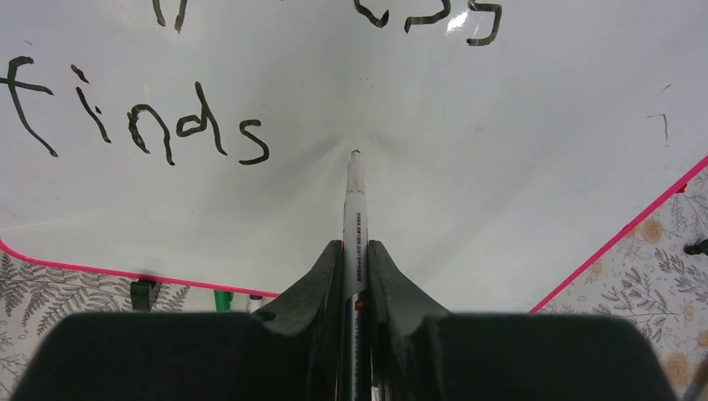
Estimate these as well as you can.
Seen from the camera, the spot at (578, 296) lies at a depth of 0.384 m.
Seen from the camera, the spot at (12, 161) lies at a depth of 0.202 m.
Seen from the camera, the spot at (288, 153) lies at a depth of 0.199 m.
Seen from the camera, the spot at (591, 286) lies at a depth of 0.389 m.
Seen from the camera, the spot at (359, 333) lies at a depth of 0.099 m.
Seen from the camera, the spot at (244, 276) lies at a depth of 0.280 m.
